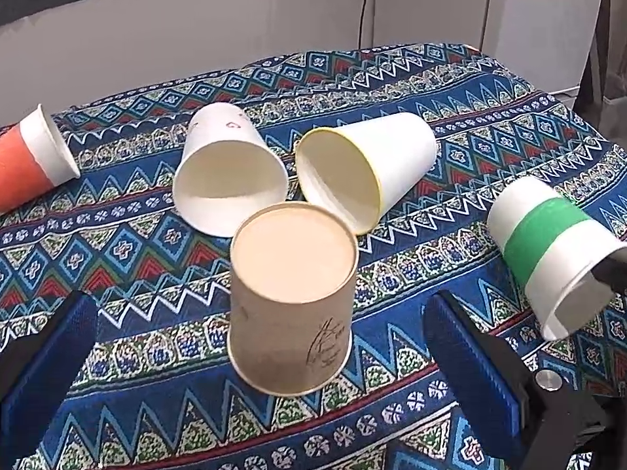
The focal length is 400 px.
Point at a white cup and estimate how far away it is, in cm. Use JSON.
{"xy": [228, 175], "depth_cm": 27.2}
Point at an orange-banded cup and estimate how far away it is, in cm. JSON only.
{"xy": [24, 163], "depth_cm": 27.8}
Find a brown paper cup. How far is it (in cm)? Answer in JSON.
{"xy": [293, 255], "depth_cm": 15.6}
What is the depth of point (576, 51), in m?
0.809
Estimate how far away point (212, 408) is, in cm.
18.7
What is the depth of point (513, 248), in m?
0.216
